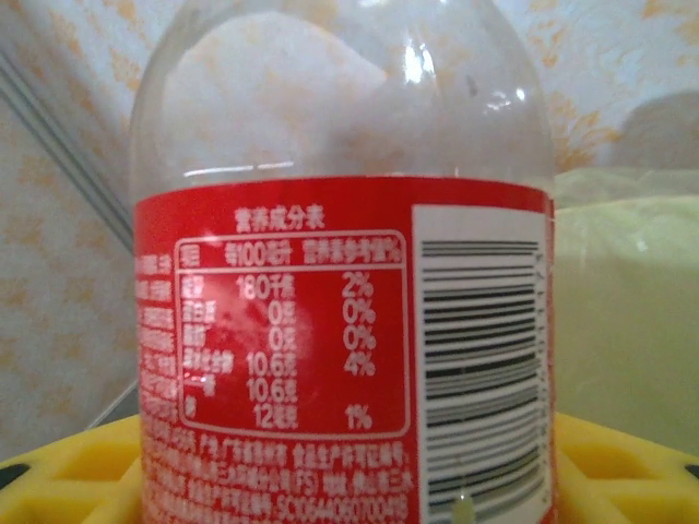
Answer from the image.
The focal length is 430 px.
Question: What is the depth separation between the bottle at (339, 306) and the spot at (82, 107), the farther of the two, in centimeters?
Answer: by 52.6 cm

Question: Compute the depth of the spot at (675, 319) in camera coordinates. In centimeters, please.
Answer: The depth is 17.4 cm.

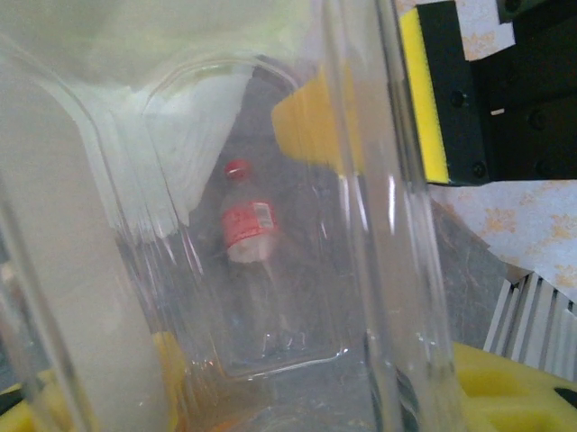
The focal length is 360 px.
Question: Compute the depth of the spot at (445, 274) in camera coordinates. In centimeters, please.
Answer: The depth is 53.0 cm.

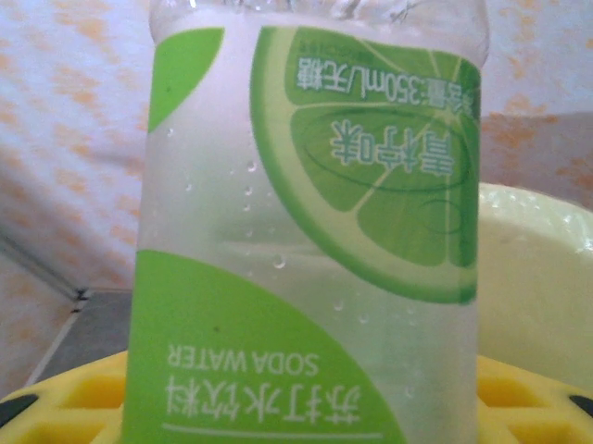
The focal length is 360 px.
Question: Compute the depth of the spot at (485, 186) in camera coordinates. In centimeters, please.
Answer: The depth is 25.9 cm.

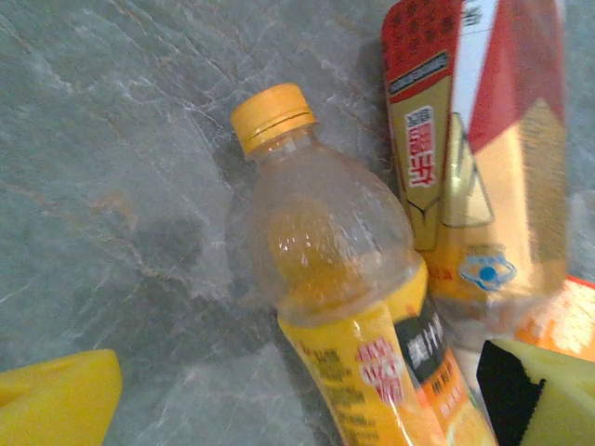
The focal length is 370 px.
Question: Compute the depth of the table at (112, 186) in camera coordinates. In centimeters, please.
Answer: The depth is 15.3 cm.

